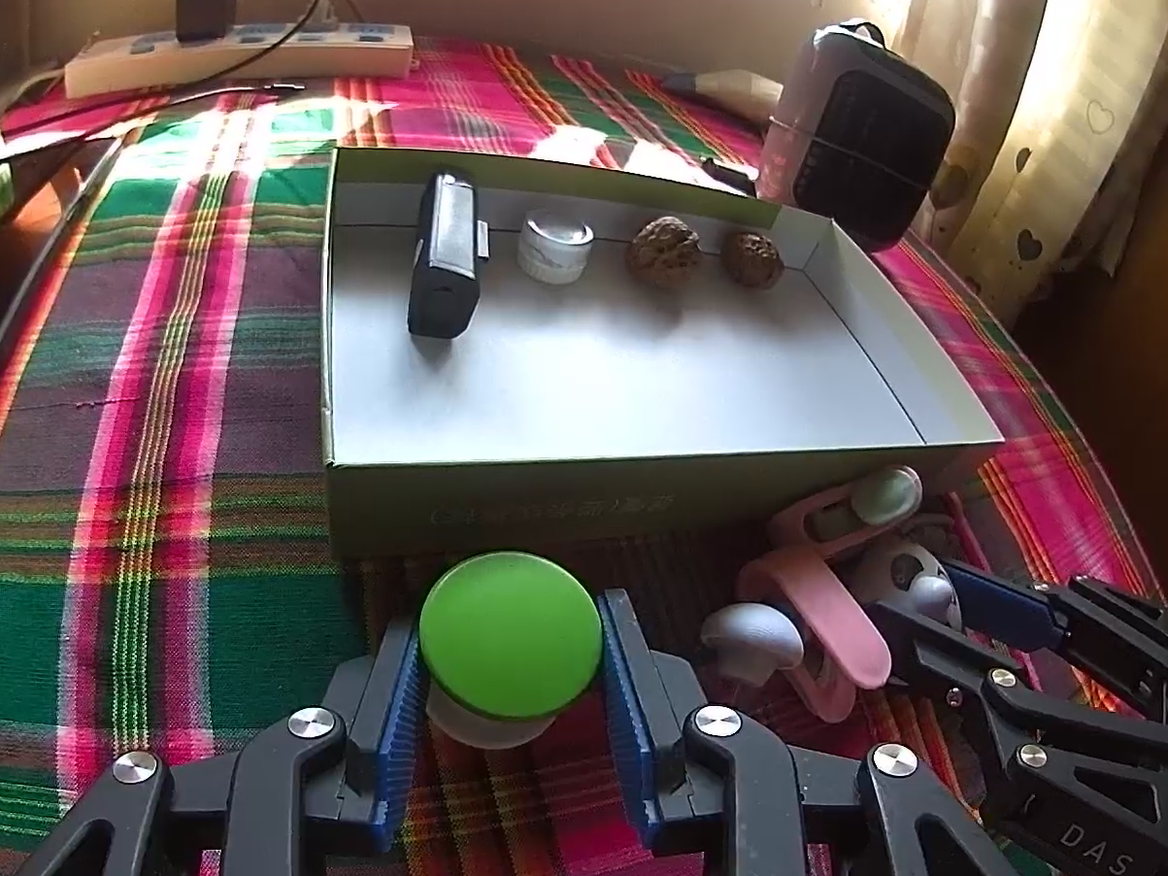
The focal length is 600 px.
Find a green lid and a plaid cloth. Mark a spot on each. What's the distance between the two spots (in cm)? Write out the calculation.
Green lid: pixel (509, 625), depth ≈ 10.2 cm
Plaid cloth: pixel (184, 625), depth ≈ 11.6 cm
Offset across the image ≈ 7.3 cm
Depth offset = 11.6 - 10.2 = 1.4 cm
Straight-line distance = √(offset across the image² + depth offset²) = √(7.3² + 1.4²) = 7.4 cm
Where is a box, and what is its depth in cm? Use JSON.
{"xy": [606, 402], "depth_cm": 18.3}
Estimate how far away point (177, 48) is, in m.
0.285
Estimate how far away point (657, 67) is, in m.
0.509
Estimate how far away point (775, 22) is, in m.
0.475
